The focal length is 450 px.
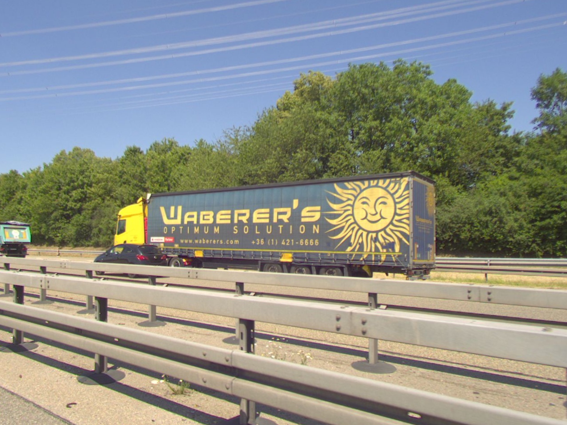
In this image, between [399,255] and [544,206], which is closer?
[399,255]

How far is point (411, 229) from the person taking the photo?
49.9 ft

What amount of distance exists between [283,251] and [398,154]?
31091mm

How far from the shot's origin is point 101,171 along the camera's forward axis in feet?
216

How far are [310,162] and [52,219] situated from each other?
123ft

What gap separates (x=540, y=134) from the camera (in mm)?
37890

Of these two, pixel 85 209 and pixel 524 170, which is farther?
pixel 85 209

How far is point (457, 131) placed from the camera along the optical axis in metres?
38.4

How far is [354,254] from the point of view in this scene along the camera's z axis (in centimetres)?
1632

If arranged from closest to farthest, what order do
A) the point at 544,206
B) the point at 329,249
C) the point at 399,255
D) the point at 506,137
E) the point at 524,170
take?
1. the point at 399,255
2. the point at 329,249
3. the point at 544,206
4. the point at 524,170
5. the point at 506,137

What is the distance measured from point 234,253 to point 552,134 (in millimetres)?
34395

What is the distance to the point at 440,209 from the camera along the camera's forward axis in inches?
582

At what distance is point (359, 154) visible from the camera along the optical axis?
42.2m

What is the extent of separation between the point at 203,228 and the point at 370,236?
7.92m

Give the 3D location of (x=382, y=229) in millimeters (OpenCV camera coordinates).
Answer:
(3317, 575, 15786)

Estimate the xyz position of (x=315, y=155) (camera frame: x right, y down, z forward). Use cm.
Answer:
(278, -492, 4092)

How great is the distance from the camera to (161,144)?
63.7m

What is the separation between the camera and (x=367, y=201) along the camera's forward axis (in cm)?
1610

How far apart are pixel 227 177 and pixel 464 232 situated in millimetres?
30697

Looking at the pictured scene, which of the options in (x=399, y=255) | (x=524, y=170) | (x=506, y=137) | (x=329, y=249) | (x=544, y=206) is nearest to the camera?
(x=399, y=255)

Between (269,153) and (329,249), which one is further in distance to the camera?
(269,153)

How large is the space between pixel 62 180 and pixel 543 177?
183 ft

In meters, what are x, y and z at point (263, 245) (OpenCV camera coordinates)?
(-0.84, 1.35, 18.40)
